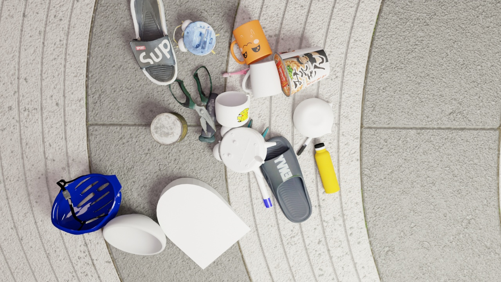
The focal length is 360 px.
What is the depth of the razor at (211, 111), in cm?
102.1
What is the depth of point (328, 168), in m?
1.012
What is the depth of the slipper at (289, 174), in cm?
102.2
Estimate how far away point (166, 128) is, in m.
0.974
